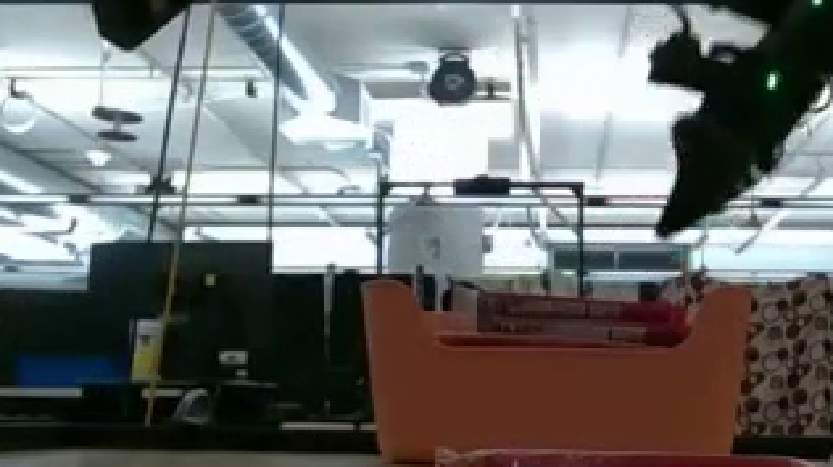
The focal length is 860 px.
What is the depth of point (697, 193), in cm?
60.8
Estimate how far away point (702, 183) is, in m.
0.60
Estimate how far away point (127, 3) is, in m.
0.40
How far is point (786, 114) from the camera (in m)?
0.59
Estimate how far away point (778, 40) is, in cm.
57.3
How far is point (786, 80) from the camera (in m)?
0.57
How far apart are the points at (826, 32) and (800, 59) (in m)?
0.02
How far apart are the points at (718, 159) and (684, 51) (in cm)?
9.2
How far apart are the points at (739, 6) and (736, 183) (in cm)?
14.9
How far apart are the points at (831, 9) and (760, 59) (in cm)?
5.3
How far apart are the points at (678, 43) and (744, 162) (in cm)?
10.6
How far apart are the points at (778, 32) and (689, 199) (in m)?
0.12
